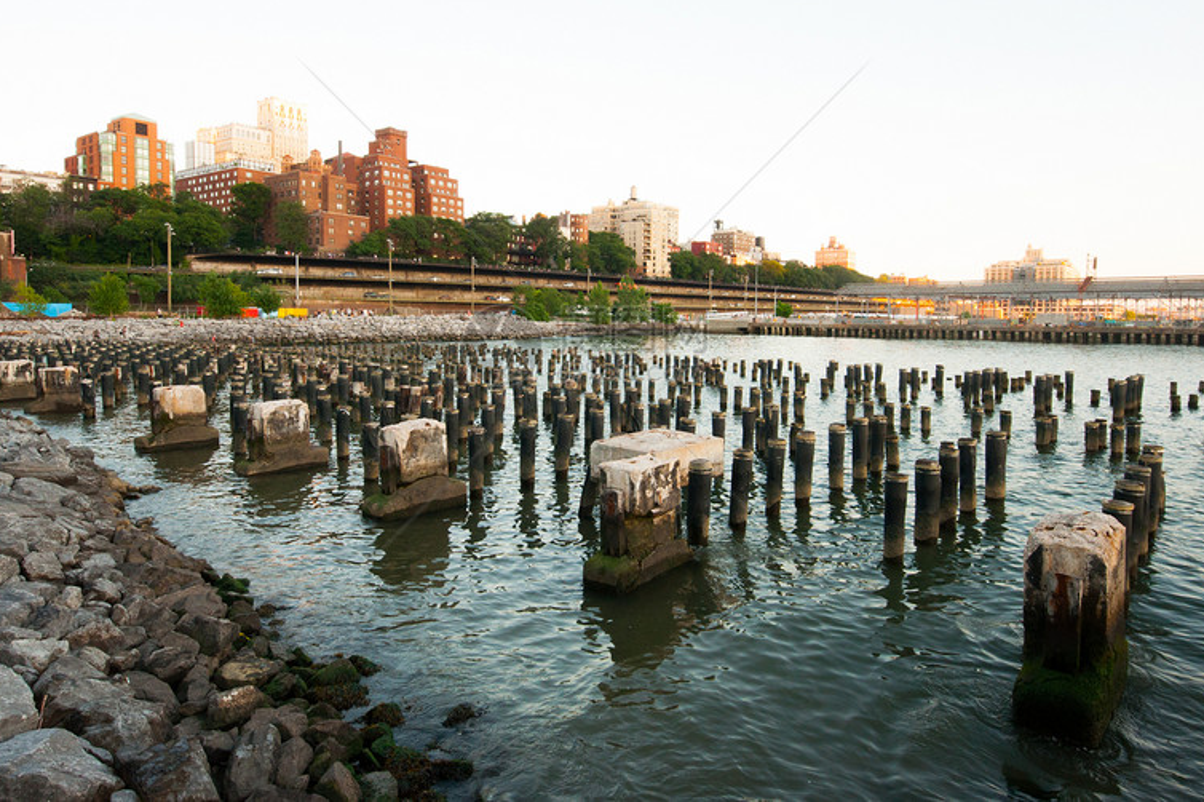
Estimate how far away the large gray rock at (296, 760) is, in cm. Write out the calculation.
Edges: (299, 736), (288, 789)
Real size ≈ 40.2 cm
Size in the image = √((299 - 288)² + (789 - 736)²) = 54 px
Focal length ≈ 760 px
Depth = focal length × real size / size in the image = 760 × 40.2 / 54 = 565.8 cm
